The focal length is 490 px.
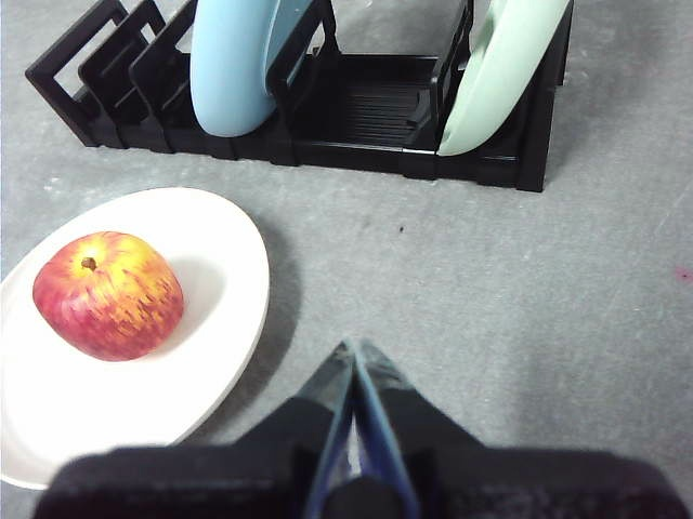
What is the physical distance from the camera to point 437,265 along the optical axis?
298 mm

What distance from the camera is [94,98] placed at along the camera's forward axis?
0.432 m

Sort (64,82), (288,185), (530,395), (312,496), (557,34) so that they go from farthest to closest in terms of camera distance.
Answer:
(64,82) > (288,185) > (557,34) > (530,395) > (312,496)

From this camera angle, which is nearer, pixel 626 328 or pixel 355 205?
pixel 626 328

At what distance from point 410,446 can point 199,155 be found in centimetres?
37.8

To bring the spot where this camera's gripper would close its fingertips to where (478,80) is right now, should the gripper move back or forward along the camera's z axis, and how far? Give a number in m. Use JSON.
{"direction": "forward", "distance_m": 0.086}

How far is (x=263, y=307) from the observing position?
276 mm

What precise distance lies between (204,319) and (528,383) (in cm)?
19.6

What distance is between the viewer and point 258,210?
360 mm

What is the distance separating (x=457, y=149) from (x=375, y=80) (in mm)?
158

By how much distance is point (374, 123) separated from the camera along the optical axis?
379 millimetres

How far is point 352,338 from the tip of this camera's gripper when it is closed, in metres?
0.151

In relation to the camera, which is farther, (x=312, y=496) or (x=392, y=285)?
(x=392, y=285)

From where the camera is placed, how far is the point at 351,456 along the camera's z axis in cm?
20.1

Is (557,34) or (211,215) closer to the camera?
(557,34)

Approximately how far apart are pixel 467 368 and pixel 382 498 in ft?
0.665

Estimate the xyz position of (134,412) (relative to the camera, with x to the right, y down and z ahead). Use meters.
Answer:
(-0.127, 0.089, 0.282)

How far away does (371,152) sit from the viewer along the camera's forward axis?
0.342 meters

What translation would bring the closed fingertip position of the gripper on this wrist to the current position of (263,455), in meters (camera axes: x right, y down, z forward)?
(-0.010, -0.003, -0.077)

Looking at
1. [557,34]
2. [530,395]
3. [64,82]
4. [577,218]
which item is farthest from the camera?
[64,82]

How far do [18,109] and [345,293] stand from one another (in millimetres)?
451

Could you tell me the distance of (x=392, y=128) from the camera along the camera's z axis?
37.1 centimetres

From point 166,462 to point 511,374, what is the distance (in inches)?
8.80

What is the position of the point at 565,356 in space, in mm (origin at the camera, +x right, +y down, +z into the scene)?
(107, 50, 250)

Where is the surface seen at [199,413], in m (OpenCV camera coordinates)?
(-0.080, 0.081, 0.254)

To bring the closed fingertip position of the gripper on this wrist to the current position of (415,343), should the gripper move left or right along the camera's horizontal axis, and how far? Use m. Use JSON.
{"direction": "right", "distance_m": 0.034}

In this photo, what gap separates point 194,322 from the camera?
0.311 m
